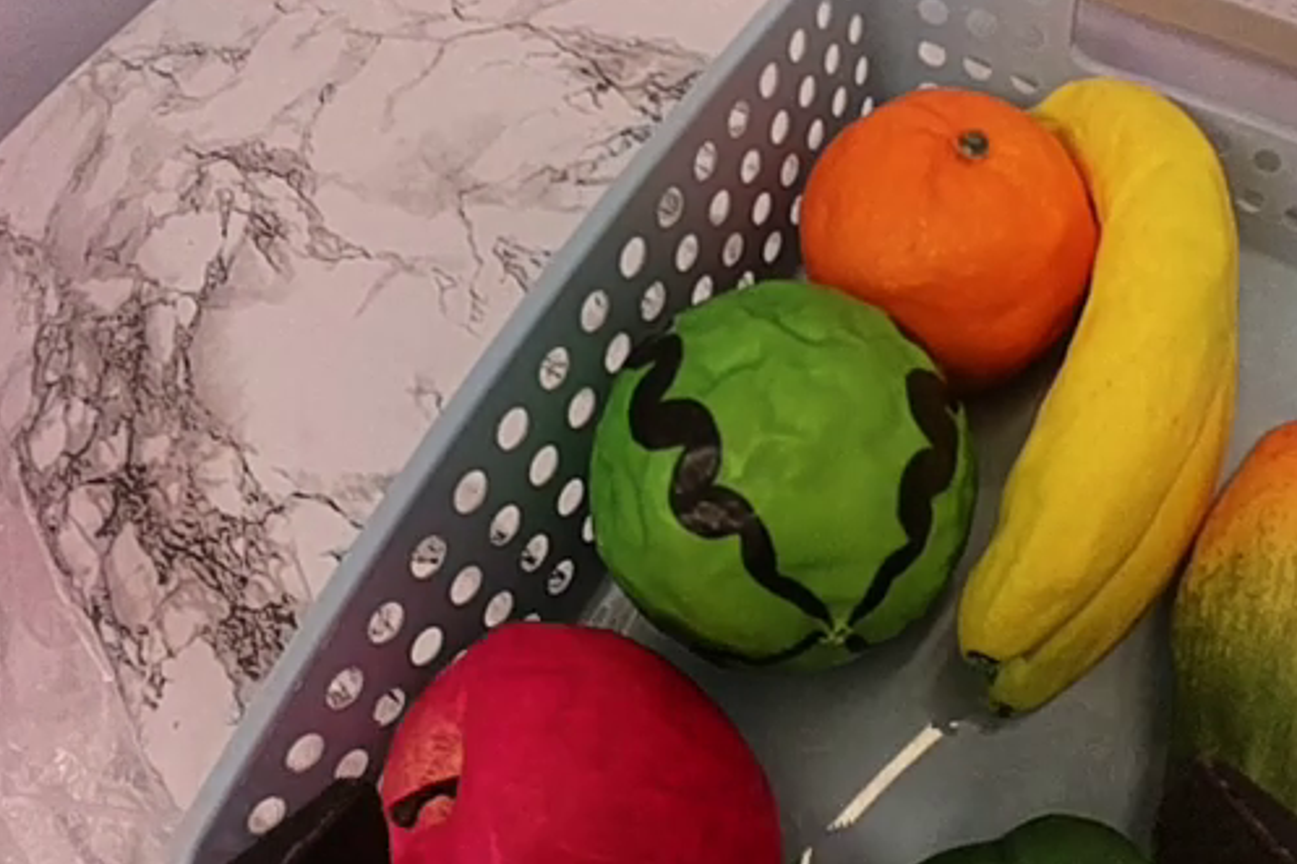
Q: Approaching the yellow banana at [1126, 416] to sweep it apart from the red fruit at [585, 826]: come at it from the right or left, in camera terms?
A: Left
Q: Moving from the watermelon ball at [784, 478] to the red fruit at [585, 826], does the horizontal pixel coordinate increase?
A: No
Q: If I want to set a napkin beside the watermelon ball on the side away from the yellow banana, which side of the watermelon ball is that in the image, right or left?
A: Left
